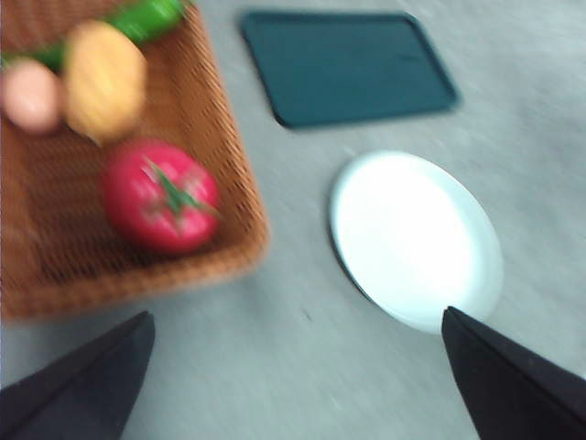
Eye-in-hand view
to reach the round orange fruit at (104, 81) the gripper should move how much each direction in its frame
left 15.0 cm, up 5.9 cm and forward 23.1 cm
How far is the tomato from the end effector fingertips?
around 19.8 cm
Which way and how far, horizontally and vertically, to line the fingers up with the green vegetable?
left 13.8 cm and up 10.8 cm
Operator question: is the pale pink fruit at (30, 95) on the right of the gripper? (Y/N)
N
How far is it, along the gripper's heading, from the fingertips to the green vegetable?
around 30.6 cm
vertical offset of the pale pink fruit at (30, 95) from the tool axis in the gripper's frame?
up 4.8 cm
